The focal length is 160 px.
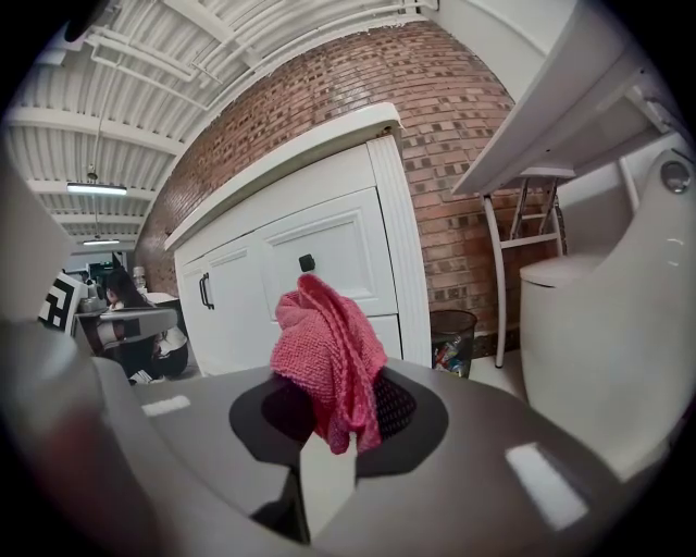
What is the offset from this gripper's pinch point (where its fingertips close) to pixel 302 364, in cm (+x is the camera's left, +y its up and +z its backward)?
(1.3, 1.3, 4.1)

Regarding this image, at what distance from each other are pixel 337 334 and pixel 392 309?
211mm

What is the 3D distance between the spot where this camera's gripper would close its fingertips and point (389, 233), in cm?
20.6

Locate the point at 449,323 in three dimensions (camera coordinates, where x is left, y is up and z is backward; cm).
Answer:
(-43.6, -20.9, -61.9)

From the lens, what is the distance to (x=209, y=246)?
1.428 ft

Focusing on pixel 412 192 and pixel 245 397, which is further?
pixel 412 192

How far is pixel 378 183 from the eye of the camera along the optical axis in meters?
0.252

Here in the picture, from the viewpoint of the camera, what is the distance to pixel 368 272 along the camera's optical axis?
277mm

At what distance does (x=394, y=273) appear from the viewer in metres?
0.261

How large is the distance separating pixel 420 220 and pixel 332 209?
1.732ft

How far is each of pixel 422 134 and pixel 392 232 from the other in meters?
0.743

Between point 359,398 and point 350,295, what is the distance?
0.231 m

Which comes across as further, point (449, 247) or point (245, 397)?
point (449, 247)

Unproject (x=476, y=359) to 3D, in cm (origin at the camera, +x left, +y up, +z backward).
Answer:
(-65.7, -43.1, -65.0)

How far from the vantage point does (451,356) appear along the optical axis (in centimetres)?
60.5

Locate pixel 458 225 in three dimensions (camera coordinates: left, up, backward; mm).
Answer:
(-477, 211, -612)

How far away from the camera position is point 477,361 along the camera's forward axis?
639mm

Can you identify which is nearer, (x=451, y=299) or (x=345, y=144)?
(x=345, y=144)

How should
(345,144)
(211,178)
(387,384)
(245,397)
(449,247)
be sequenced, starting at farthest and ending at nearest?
1. (211,178)
2. (449,247)
3. (345,144)
4. (387,384)
5. (245,397)

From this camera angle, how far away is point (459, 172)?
22.56 inches

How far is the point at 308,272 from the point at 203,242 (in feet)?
1.443

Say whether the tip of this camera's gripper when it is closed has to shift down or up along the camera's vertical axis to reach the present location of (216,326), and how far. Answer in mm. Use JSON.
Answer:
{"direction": "down", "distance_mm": 126}

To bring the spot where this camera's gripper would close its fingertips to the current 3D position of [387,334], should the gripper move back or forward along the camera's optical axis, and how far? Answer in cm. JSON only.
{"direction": "forward", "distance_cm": 16.9}

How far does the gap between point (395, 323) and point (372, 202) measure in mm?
209

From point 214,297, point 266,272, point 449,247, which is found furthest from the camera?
point 449,247

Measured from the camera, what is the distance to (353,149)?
0.258 meters

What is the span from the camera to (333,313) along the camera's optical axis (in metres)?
0.081
